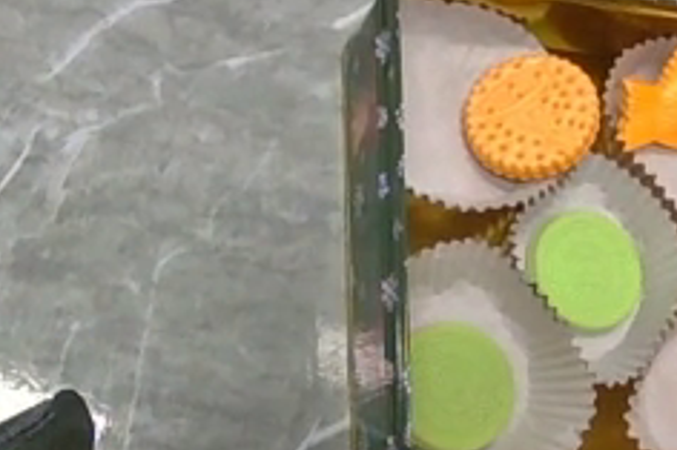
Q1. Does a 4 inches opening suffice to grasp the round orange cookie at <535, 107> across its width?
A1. yes

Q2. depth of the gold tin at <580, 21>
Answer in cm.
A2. 41.0 centimeters

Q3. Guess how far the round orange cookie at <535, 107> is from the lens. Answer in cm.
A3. 39.7 centimeters

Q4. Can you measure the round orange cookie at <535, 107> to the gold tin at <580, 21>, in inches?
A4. 1.6 inches

